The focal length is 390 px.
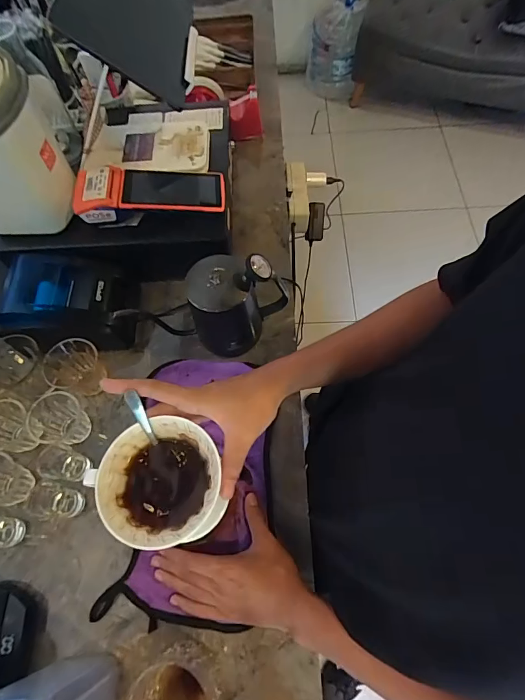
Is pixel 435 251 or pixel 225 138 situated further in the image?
pixel 435 251

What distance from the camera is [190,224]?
585mm

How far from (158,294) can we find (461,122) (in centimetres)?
223.6

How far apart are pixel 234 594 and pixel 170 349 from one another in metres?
0.347

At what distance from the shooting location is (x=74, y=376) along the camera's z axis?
0.592 m

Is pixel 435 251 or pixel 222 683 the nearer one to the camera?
pixel 222 683

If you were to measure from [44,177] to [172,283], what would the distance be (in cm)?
23.6

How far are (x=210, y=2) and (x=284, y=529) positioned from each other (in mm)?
1311

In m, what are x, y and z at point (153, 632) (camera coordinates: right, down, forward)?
(-0.126, 0.328, 0.452)

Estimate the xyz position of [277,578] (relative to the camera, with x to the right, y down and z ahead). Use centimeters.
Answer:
(1.6, 24.8, 42.2)

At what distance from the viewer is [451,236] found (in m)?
1.899

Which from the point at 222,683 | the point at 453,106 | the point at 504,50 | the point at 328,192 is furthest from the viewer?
the point at 453,106

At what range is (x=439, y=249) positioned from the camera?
75.51 inches

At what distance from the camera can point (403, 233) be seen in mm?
1904

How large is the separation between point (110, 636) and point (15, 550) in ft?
0.540

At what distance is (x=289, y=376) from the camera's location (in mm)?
397

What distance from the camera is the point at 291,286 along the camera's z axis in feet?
2.137

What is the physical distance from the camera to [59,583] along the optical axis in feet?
1.588

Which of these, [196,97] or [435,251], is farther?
[435,251]

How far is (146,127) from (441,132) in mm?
2077

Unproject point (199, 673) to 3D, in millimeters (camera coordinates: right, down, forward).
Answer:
(-61, 318, 382)

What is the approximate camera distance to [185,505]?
364 millimetres

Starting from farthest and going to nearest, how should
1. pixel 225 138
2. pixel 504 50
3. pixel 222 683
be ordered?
pixel 504 50
pixel 225 138
pixel 222 683
